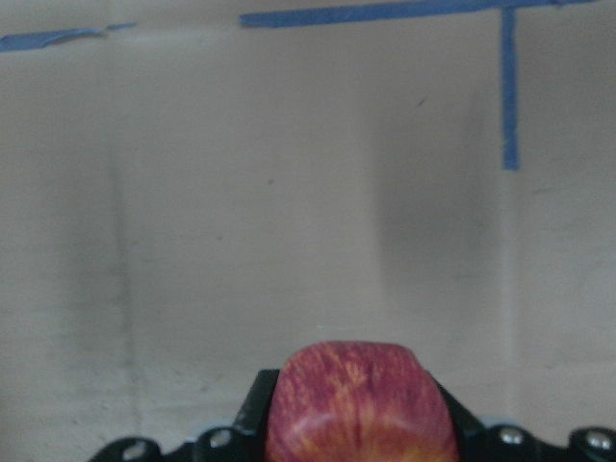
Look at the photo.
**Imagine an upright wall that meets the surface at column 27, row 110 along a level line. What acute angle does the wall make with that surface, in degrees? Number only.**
90

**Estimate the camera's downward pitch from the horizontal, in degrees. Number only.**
86

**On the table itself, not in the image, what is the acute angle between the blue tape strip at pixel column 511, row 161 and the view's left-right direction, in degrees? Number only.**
87

